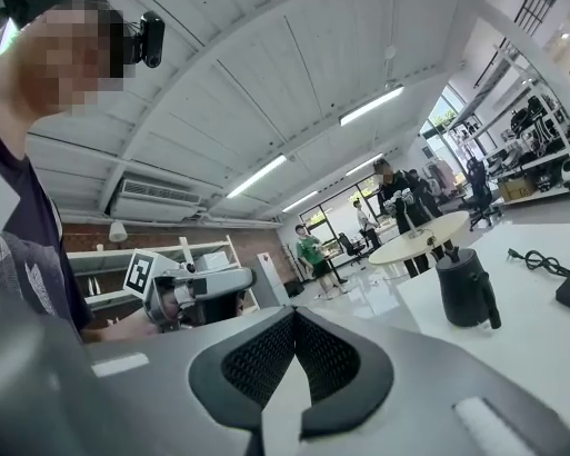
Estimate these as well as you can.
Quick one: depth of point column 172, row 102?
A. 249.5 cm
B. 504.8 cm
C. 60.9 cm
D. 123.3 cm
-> D.
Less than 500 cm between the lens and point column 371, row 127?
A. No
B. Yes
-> B.
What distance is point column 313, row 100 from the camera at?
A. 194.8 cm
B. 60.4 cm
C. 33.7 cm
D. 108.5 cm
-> A.
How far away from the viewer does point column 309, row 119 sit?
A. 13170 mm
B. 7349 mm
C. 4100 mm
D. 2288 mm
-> D.
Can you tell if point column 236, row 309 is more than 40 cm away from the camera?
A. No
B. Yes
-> A.
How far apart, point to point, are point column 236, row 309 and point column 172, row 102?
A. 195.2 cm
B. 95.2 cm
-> A.
